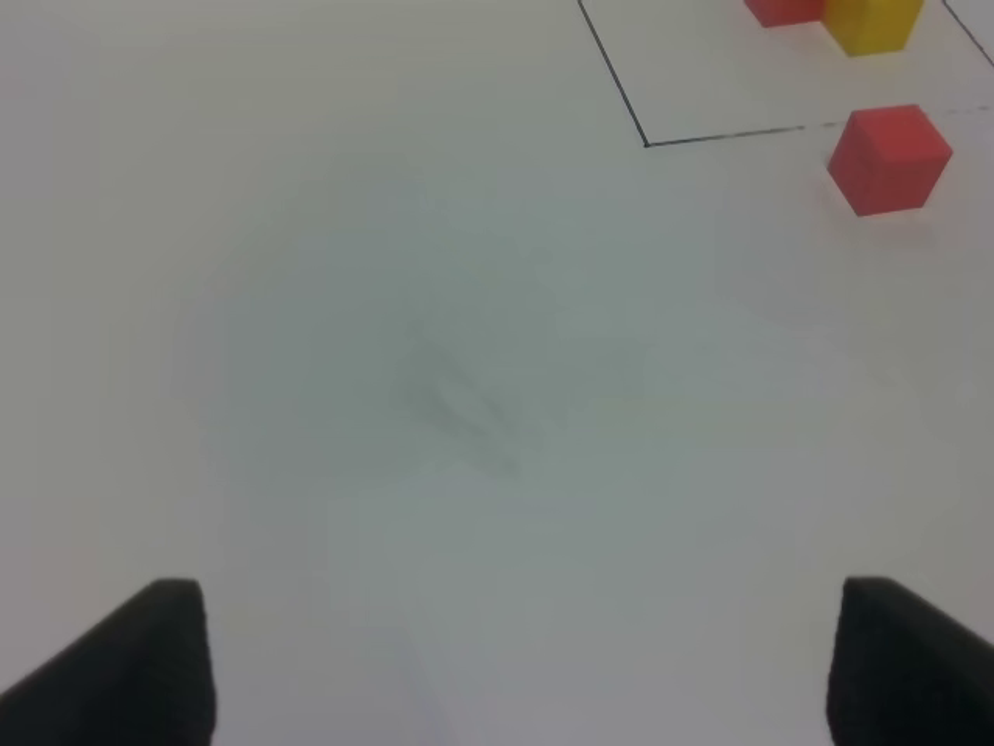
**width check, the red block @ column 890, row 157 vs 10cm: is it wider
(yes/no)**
no

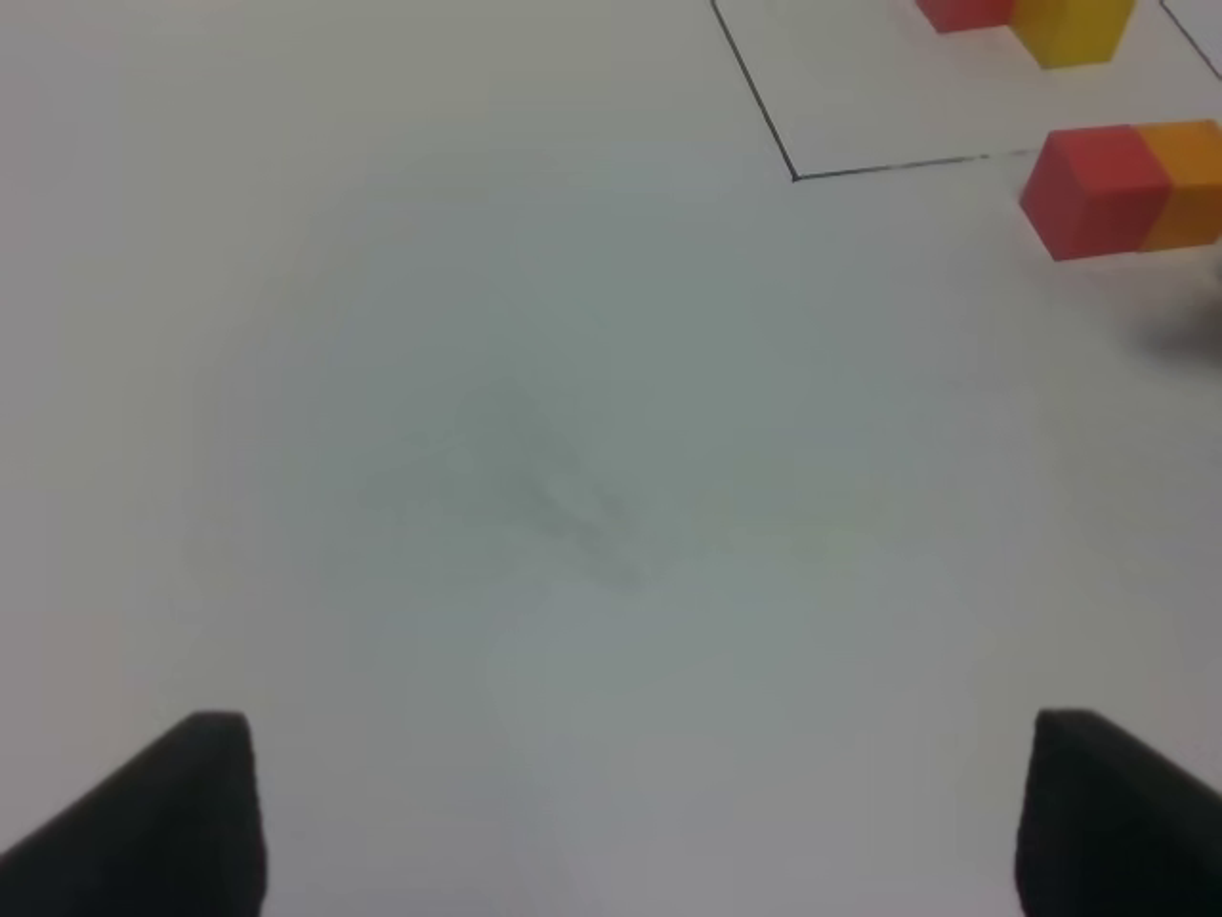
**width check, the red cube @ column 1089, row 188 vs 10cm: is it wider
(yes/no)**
no

